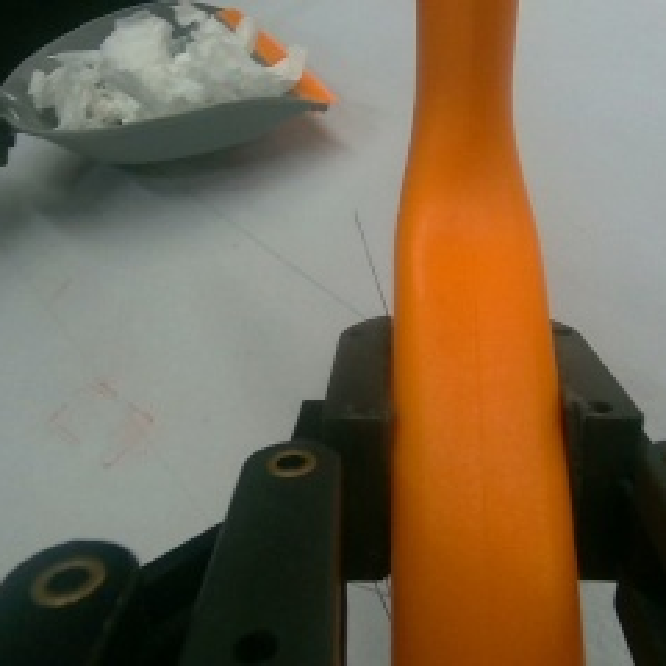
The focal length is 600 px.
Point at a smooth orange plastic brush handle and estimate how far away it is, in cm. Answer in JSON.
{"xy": [487, 570], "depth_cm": 7.2}
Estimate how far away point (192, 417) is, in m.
0.226
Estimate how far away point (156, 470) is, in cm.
21.5
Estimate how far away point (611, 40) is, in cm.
33.1
